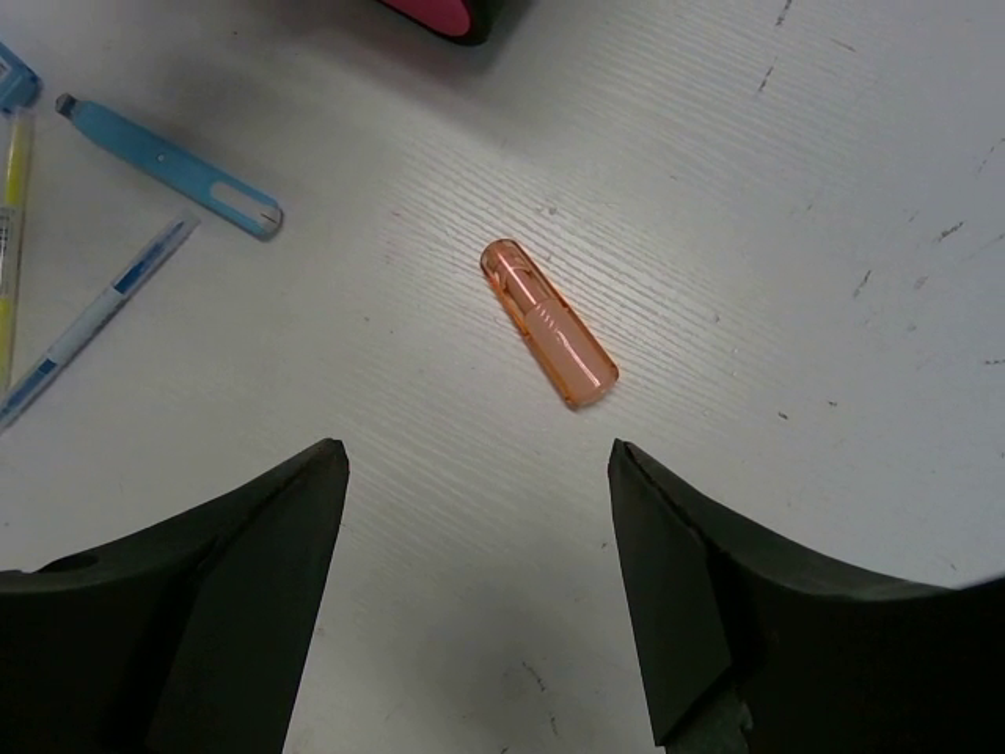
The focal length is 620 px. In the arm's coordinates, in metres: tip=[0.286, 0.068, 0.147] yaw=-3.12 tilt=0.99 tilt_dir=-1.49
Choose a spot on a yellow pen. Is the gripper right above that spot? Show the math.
Yellow pen: pixel (19, 179)
Spot straight below the gripper: (518, 450)
Error right in the image ≈ -0.259 m
Error up in the image ≈ 0.138 m
Image right, in the arm's axes = (cos(yaw), sin(yaw)) = (cos(-3.12), sin(-3.12)) = (-1.000, -0.022)
Image up, in the arm's axes = (-sin(yaw), cos(yaw)) = (0.022, -1.000)
Move = error right * image right + error up * image up = -0.259 * (-1.000, -0.022) + 0.138 * (0.022, -1.000) = (0.262, -0.132) m
New position = tip + move = (0.286, 0.068) + (0.262, -0.132) = (0.548, -0.064) m
Length of the move = sqrt(0.262^2 + (-0.132)^2) = 0.293 m
Lined up (within 0.02 m)? 0.293 >= 0.02, so no
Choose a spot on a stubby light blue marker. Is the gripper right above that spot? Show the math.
Stubby light blue marker: pixel (239, 203)
Spot straight below the gripper: (518, 450)
Error right in the image ≈ -0.134 m
Error up in the image ≈ 0.116 m
Image right, in the arm's axes = (cos(yaw), sin(yaw)) = (cos(-3.12), sin(-3.12)) = (-1.000, -0.022)
Image up, in the arm's axes = (-sin(yaw), cos(yaw)) = (0.022, -1.000)
Move = error right * image right + error up * image up = -0.134 * (-1.000, -0.022) + 0.116 * (0.022, -1.000) = (0.137, -0.113) m
New position = tip + move = (0.286, 0.068) + (0.137, -0.113) = (0.423, -0.045) m
Length of the move = sqrt(0.137^2 + (-0.113)^2) = 0.178 m
Lined up (within 0.02 m)? 0.178 >= 0.02, so no
